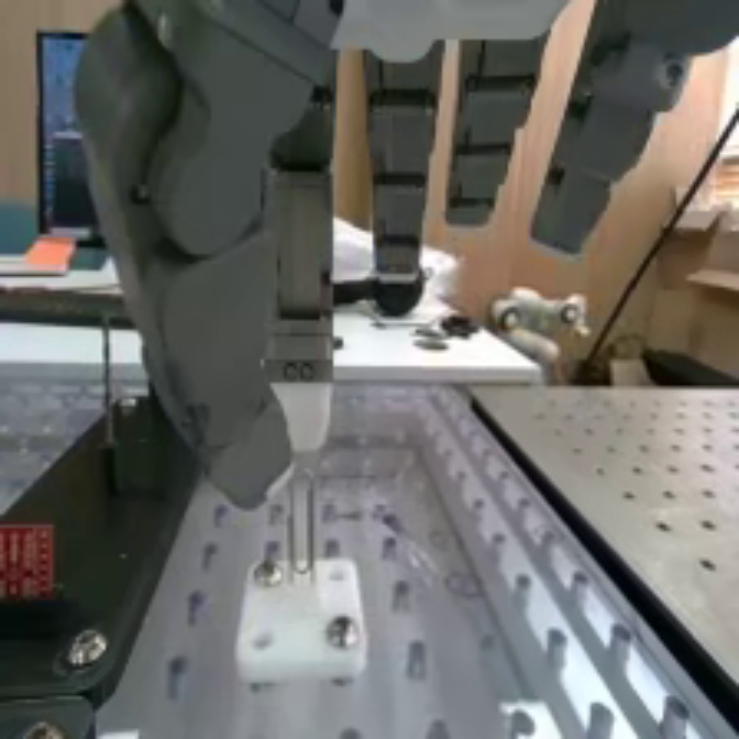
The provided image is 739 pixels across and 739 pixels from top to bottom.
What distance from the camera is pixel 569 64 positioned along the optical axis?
266.7 centimetres

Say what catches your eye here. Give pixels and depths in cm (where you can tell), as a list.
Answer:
- black fixture (90, 513): 18.5 cm
- paper clip (305, 532)
- clear container (384, 466)

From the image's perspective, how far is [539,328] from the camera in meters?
2.875

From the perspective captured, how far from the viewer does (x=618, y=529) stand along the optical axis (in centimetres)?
21.7

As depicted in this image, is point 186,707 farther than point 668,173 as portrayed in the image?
No

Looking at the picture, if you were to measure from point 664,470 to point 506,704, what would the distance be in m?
0.203

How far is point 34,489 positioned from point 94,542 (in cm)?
5.2

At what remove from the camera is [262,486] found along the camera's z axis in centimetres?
10.2

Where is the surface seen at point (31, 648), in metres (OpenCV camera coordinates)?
(-0.098, 0.060, 0.128)

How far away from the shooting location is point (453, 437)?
29.8cm

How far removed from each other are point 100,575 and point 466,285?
2.697 m

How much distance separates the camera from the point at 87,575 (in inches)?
6.10

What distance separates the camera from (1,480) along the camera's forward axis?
22.2 cm

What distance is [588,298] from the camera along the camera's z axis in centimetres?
295.9

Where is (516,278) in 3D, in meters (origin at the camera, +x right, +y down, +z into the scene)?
(0.882, -0.418, 2.806)

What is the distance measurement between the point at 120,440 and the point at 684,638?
0.875 feet

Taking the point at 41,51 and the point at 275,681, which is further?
the point at 41,51

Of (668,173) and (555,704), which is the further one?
(668,173)
